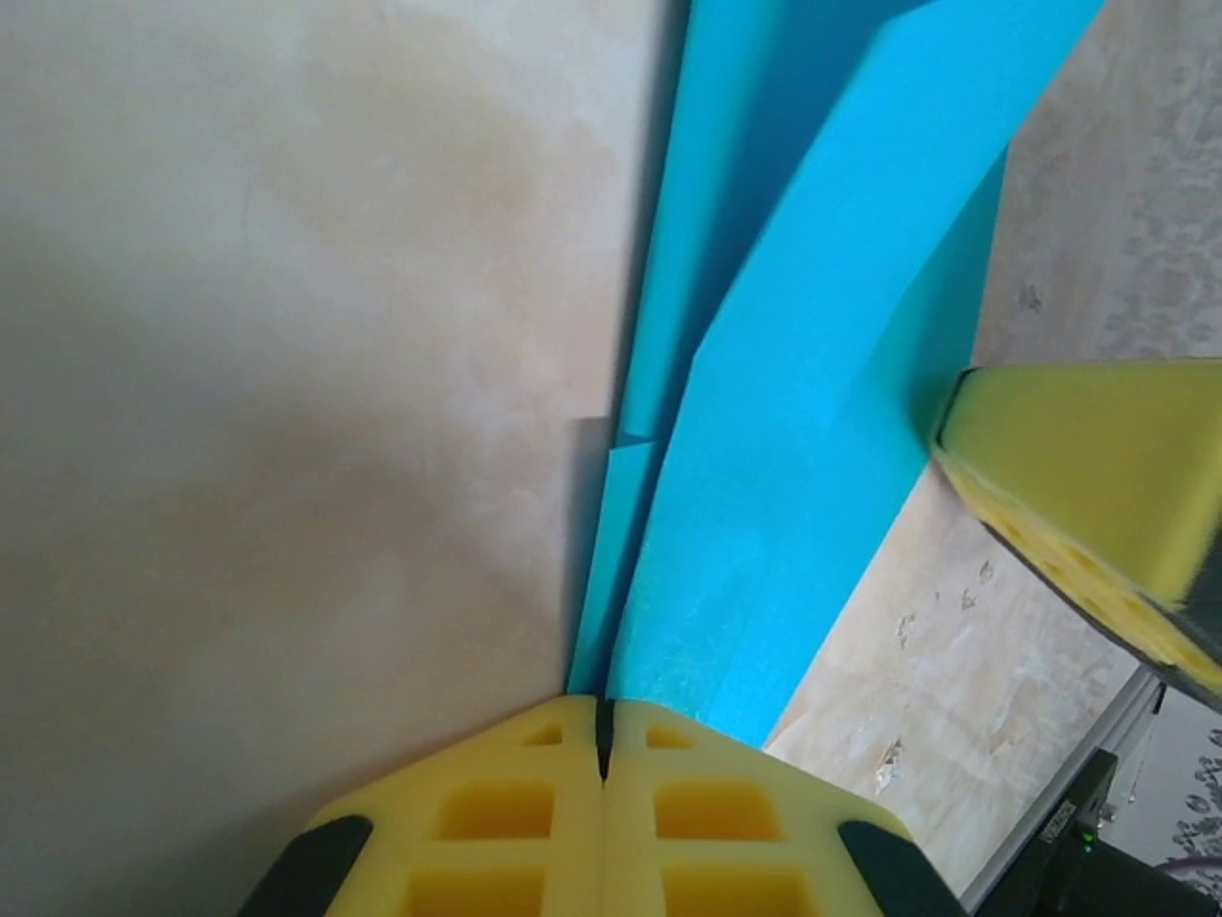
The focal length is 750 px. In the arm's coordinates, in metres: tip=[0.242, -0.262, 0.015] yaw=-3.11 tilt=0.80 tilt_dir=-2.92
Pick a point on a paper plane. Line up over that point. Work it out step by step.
Paper plane: pixel (802, 440)
Going straight down, the gripper lands at: (585, 726)
Gap right in the image: about 0.032 m
Gap up in the image: about 0.034 m
Image right, in the arm's axes = (cos(yaw), sin(yaw)) = (cos(-3.11), sin(-3.11)) = (-1.000, -0.032)
Image up, in the arm's axes = (-sin(yaw), cos(yaw)) = (0.032, -1.000)
Move = gap right * image right + gap up * image up = 0.032 * (-1.000, -0.032) + 0.034 * (0.032, -1.000) = (-0.031, -0.035) m
New position = tip + move = (0.242, -0.262) + (-0.031, -0.035) = (0.211, -0.297) m
Length of the move = sqrt((-0.031)^2 + (-0.035)^2) = 0.047 m
Lined up before the move (within 0.02 m)? 0.047 >= 0.02, so no
